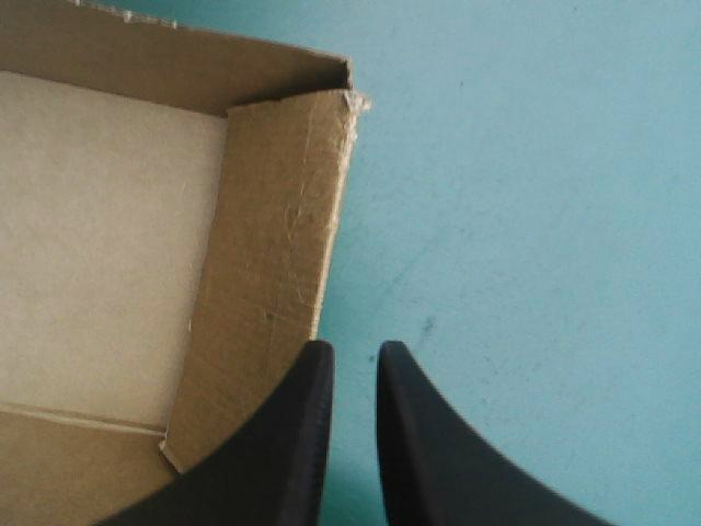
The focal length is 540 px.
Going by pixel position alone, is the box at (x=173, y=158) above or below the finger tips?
above
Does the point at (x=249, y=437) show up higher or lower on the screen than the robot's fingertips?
lower
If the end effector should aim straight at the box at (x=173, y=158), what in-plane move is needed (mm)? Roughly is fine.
left: 97; up: 10
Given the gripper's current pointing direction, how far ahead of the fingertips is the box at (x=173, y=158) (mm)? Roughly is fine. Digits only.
186
